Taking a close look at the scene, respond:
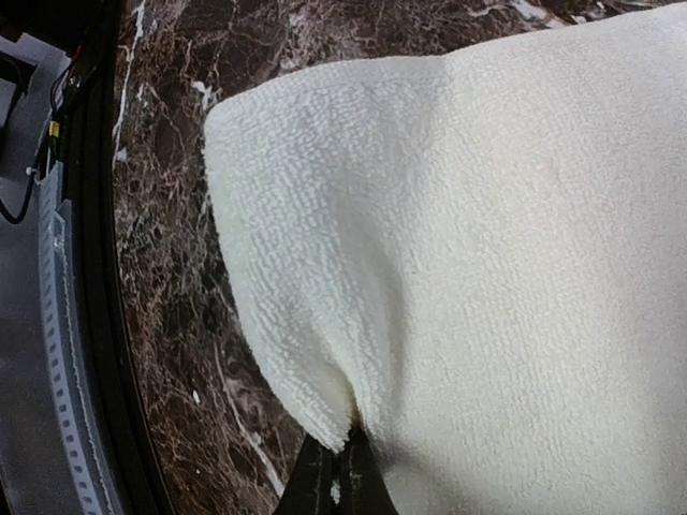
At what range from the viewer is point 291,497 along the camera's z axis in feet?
0.203

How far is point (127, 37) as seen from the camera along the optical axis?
0.729ft

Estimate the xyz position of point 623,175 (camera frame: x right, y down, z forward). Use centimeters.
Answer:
(6.4, -1.8, 6.2)

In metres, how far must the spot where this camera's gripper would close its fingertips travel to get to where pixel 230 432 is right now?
0.050

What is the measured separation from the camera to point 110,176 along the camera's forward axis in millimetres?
190

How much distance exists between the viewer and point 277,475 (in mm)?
111

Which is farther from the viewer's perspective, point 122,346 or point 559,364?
point 122,346

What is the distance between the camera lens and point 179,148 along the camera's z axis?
0.515 ft

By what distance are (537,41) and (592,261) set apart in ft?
0.194

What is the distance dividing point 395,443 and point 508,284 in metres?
0.046

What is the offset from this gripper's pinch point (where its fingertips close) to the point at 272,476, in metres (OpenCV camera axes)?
(-0.022, 0.024, 0.018)

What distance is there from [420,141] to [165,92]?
158mm

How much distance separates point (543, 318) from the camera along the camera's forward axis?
0.222ft

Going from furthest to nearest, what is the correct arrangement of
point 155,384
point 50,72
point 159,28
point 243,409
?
point 50,72 > point 159,28 > point 155,384 > point 243,409

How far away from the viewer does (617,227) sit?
0.062 meters

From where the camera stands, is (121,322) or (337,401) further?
(121,322)

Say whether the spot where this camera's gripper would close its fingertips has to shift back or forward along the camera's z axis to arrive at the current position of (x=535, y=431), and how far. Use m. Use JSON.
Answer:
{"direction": "back", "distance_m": 0.028}

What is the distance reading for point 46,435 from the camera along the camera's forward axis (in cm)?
20.8

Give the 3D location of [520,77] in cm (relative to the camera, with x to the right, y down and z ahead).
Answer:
(4.7, -4.5, 7.6)

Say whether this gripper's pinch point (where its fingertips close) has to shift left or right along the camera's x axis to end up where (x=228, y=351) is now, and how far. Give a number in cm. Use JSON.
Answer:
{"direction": "left", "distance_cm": 3.9}

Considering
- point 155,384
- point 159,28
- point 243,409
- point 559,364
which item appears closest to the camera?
point 559,364

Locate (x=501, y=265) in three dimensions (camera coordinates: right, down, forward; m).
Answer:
(0.036, 0.002, 0.074)

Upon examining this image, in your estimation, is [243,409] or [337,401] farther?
[243,409]

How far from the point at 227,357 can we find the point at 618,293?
12.2 centimetres

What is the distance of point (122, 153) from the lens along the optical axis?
0.610 feet

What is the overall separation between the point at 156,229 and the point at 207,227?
37 millimetres
